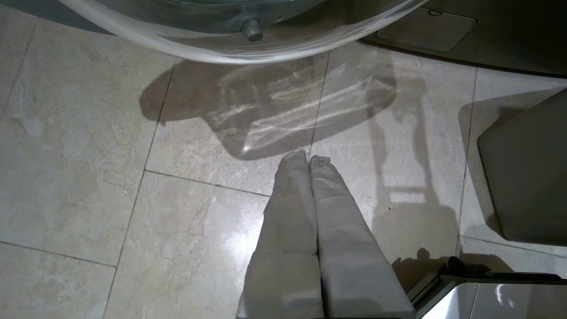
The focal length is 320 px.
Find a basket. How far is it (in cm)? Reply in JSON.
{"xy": [536, 170], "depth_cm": 53.0}
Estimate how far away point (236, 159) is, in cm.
68.1
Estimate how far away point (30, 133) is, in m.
0.688
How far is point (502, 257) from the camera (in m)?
0.649
